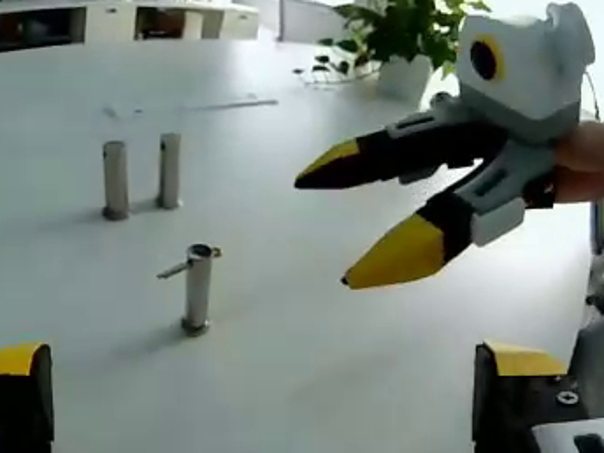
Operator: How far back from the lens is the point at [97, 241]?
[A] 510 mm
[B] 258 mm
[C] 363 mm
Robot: B
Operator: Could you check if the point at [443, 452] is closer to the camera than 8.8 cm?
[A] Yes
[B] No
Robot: B
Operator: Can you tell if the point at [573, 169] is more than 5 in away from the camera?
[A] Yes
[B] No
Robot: A
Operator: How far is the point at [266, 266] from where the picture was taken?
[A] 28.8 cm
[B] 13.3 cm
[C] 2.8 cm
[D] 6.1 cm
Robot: A
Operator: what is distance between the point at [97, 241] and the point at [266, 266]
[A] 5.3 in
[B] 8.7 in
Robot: A
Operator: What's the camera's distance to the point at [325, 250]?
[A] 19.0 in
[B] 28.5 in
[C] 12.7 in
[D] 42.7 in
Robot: C
